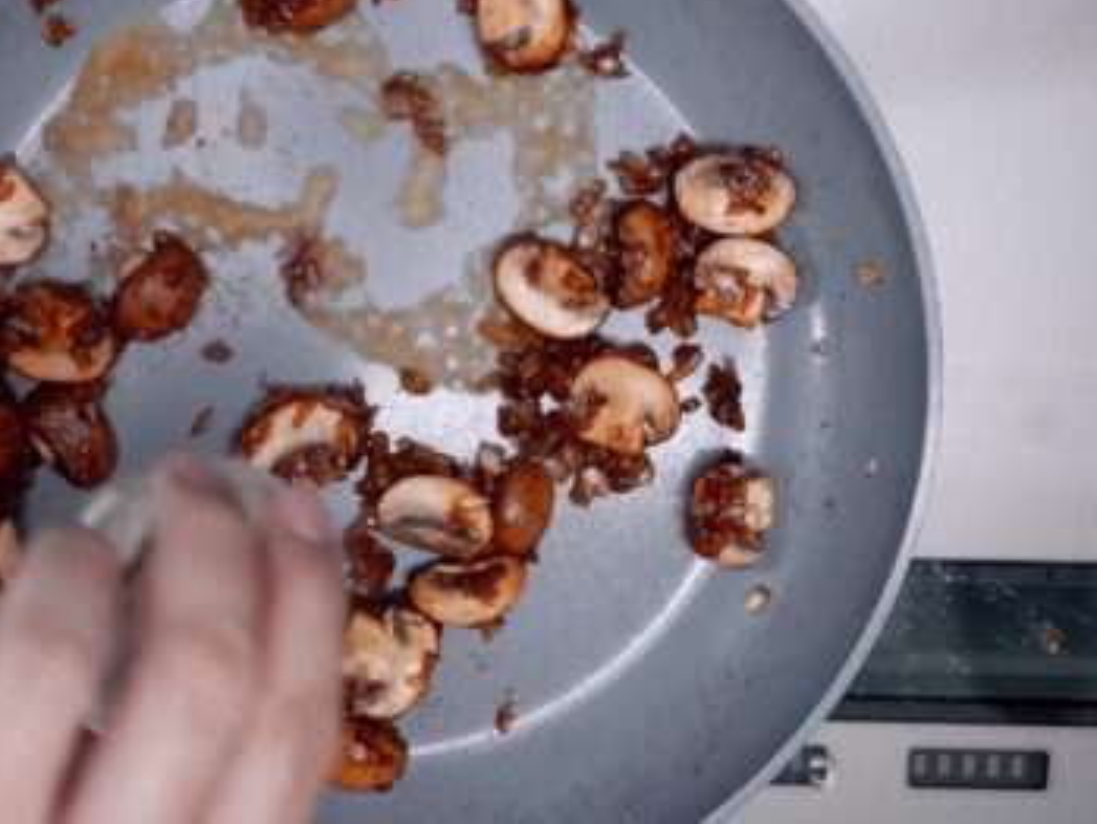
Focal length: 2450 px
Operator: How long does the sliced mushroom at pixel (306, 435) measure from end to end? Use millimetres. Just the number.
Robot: 34
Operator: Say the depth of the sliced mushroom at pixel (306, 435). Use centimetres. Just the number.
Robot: 63.4
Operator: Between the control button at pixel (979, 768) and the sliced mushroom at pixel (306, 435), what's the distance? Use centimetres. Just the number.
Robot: 20.4
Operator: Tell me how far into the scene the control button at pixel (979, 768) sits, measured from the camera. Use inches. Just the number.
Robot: 26.0
